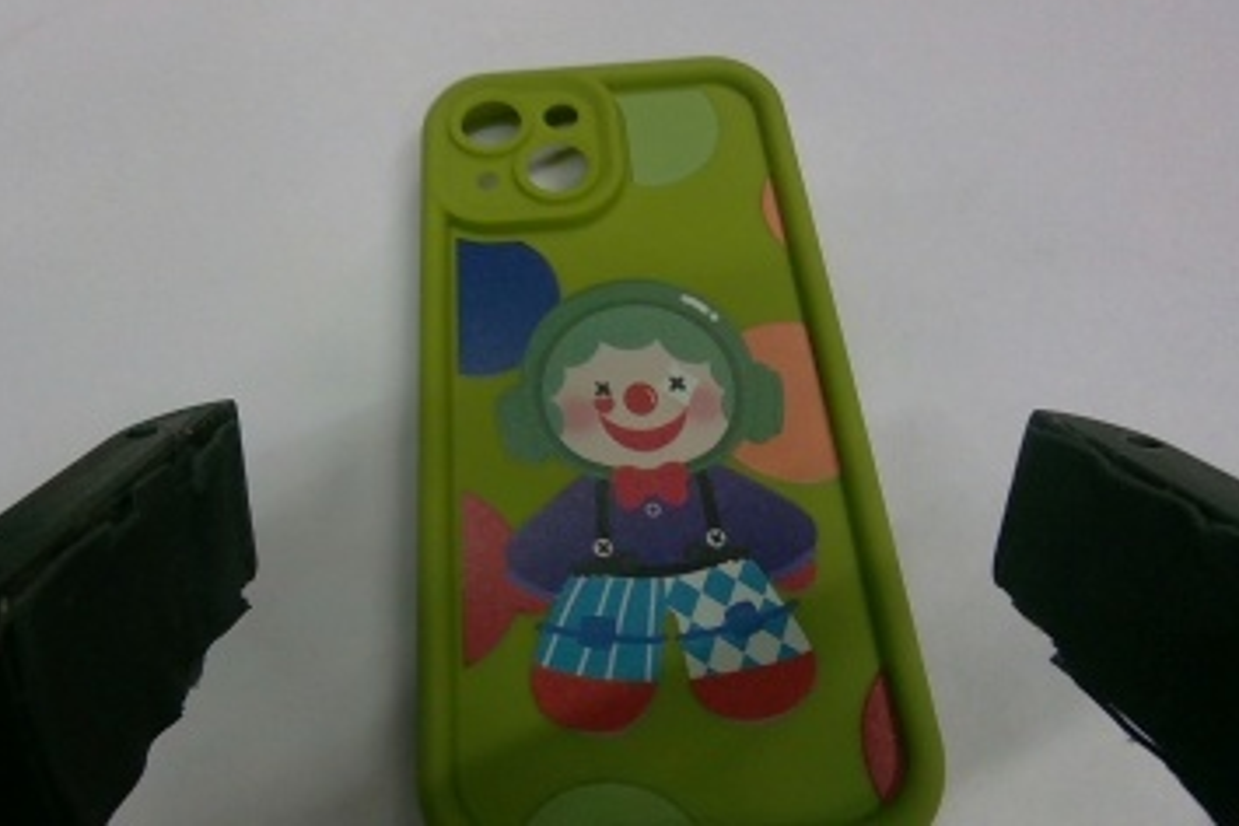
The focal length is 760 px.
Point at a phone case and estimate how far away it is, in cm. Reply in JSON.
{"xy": [673, 666], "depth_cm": 11.5}
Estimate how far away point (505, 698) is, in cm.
11.5
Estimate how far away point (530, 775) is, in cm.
11.0
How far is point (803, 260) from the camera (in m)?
0.141
